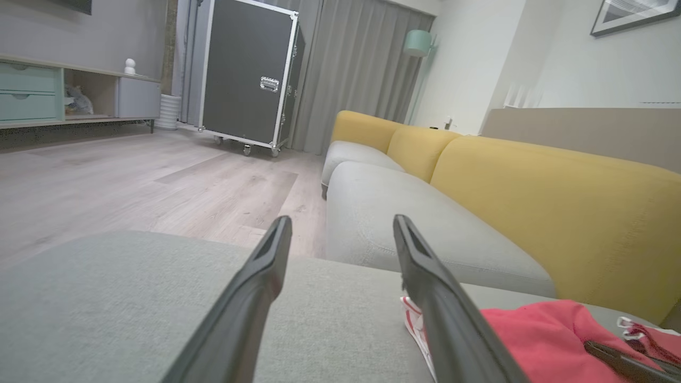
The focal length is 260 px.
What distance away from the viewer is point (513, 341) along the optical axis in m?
0.235

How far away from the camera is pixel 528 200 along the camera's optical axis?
0.866 meters

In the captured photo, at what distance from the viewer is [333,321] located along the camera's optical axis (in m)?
0.273

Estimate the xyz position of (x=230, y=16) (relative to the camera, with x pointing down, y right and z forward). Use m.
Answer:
(-1.556, -0.915, 2.116)

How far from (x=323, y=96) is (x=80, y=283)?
11.461ft

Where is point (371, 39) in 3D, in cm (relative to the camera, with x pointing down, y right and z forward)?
(-207.4, 40.0, 325.8)

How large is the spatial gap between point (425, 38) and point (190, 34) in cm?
277.5

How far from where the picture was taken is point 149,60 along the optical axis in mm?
2605

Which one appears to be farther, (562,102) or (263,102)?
(263,102)

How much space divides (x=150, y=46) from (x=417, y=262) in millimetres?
3557

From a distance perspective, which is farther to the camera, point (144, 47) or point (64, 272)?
point (144, 47)

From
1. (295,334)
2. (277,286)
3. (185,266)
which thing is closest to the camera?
(277,286)

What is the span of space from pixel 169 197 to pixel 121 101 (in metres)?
1.287

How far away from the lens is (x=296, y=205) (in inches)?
63.72

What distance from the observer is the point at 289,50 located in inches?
87.89

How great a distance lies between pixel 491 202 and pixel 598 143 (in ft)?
1.543

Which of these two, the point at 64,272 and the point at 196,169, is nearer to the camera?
the point at 64,272

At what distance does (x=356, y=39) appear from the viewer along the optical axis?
324.3 cm

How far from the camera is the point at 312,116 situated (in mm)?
3479

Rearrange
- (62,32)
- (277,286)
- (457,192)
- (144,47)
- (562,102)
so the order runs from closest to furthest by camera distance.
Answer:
1. (277,286)
2. (457,192)
3. (562,102)
4. (62,32)
5. (144,47)

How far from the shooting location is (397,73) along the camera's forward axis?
3.406m

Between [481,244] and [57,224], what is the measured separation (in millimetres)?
1387

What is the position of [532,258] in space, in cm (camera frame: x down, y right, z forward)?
(16.3, 56.3, 74.5)
